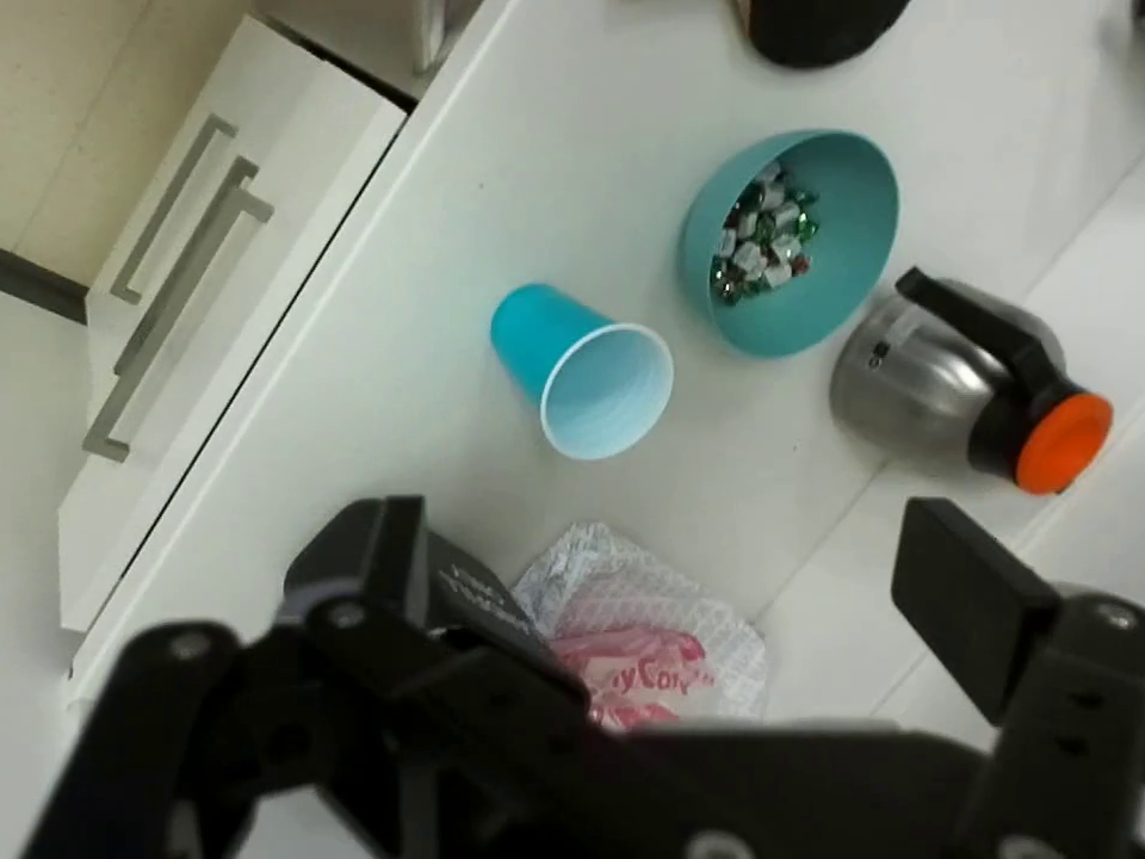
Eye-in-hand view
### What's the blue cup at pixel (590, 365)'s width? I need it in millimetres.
85mm.

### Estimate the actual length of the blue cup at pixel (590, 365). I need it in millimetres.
127mm.

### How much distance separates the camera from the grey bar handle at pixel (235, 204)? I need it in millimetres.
652mm.

